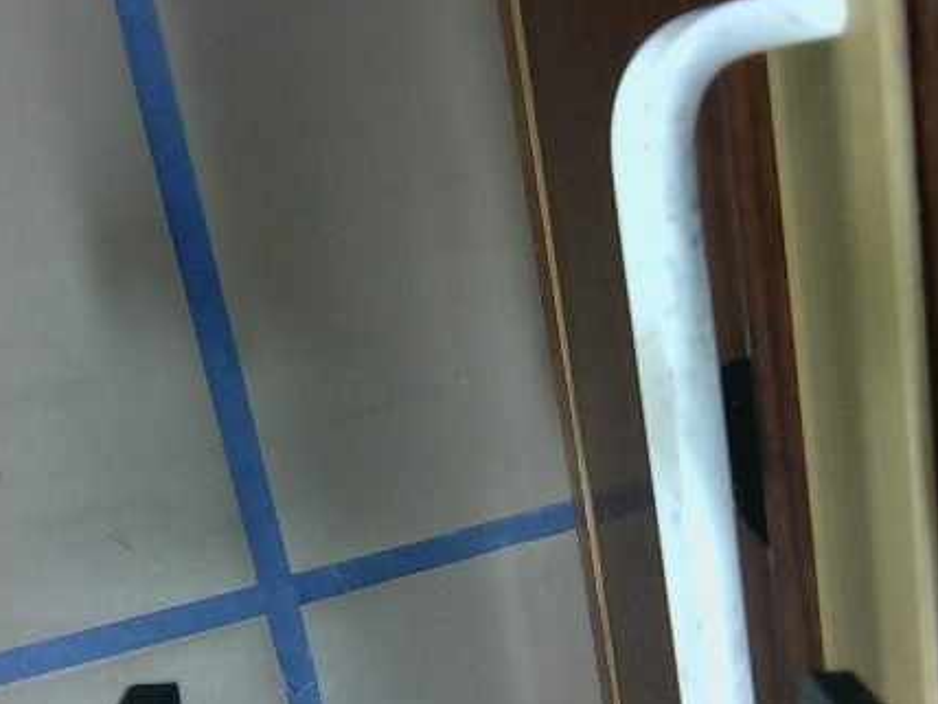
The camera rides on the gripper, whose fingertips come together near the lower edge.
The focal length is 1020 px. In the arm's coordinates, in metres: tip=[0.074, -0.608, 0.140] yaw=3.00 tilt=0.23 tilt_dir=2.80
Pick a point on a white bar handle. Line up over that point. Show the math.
White bar handle: pixel (678, 466)
Going straight down, the gripper lands at: (341, 457)
Gap right in the picture ≈ 0.026 m
Gap up in the picture ≈ 0.039 m
Picture right, in the arm's axes = (cos(yaw), sin(yaw)) = (cos(3.00), sin(3.00)) = (-0.990, 0.141)
Picture up, in the arm's axes = (-sin(yaw), cos(yaw)) = (-0.141, -0.990)
Move = gap right · picture right + gap up · picture up = 0.026 · (-0.990, 0.141) + 0.039 · (-0.141, -0.990) = (-0.031, -0.035) m
Target = tip + move = (0.074, -0.608) + (-0.031, -0.035) = (0.043, -0.643) m
Length of the move = √((-0.031)² + (-0.035)²) = 0.047 m
Already lined up (within 0.02 m)? 0.047 ≥ 0.02, so no
